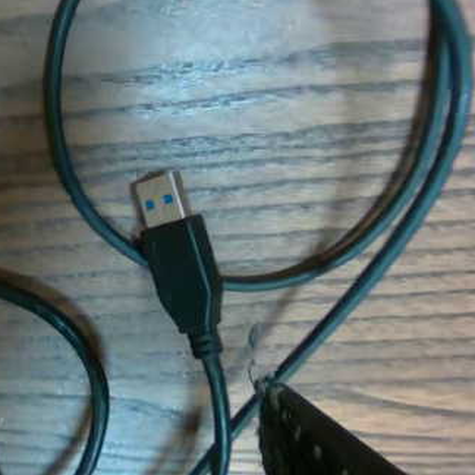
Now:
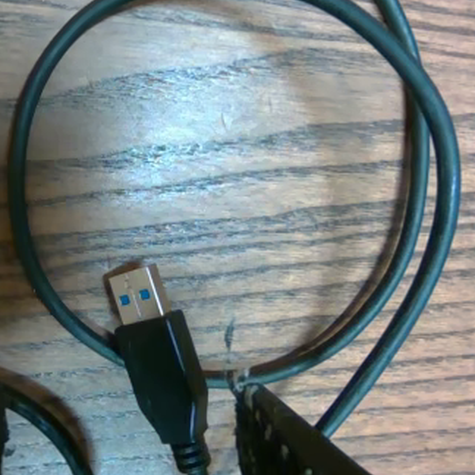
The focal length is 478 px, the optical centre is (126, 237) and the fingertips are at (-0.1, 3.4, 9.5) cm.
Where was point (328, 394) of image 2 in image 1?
[336, 301]
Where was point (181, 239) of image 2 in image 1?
[204, 153]
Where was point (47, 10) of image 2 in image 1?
out of view
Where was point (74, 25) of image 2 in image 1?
out of view
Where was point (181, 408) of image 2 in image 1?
[198, 302]
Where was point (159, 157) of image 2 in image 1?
[186, 73]
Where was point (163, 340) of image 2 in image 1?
[186, 242]
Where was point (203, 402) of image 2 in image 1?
[218, 298]
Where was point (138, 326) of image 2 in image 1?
[161, 229]
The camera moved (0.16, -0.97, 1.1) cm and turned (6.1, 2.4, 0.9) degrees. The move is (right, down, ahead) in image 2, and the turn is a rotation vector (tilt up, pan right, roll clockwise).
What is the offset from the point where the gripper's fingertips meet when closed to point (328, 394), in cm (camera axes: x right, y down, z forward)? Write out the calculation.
Match in image 1: (336, 301)
Lens distortion: small
Without the rotation = (336, 301) rotated by (-6.1, -2.4, -0.9) degrees = (318, 349)
Disparity in y = 349 - 394 = -45 px
Pixels from centre = 349 - 237 = 112 px
Depth = (focal length × move down - pixels from centre × move ahead) / disparity = (478 × (-0.97) - 112 × 1.1) / (-45) = (-463.66 - 123.2) / (-45) = -586.86 / (-45) = 13.0 cm
Right of the camera = (x - centre x) × depth / focal length = (328 - 126) × 13.0 / 478 = 5.5 cm
Down from the camera = (y - centre y) × depth / focal length = (394 - 237) × 13.0 / 478 = 4.3 cm
Offset = (right, down, depth) - fingertips = (5.5, 4.3, 13.0) - (-0.1, 3.4, 9.5) = (5.6, 0.9, 3.5) cm
Between the fingers? no
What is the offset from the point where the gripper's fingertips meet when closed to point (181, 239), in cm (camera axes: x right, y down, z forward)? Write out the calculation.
Match in image 1: (204, 153)
Lens distortion: small
Without the rotation = (204, 153) rotated by (-6.1, -2.4, -0.9) degrees = (182, 204)
Disparity in y = 204 - 239 = -35 px
Pixels from centre = 204 - 237 = -33 px
Depth = (focal length × move down - pixels from centre × move ahead) / disparity = (478 × (-0.97) - (-33) × 1.1) / (-35) = (-463.66 - (-36.3)) / (-35) = -427.36 / (-35) = 12.2 cm
Right of the camera = (x - centre x) × depth / focal length = (181 - 126) × 12.2 / 478 = 1.4 cm
Down from the camera = (y - centre y) × depth / focal length = (239 - 237) × 12.2 / 478 = 0.1 cm
Offset = (right, down, depth) - fingertips = (1.4, 0.1, 12.2) - (-0.1, 3.4, 9.5) = (1.5, -3.3, 2.7) cm
Between the fingers? no
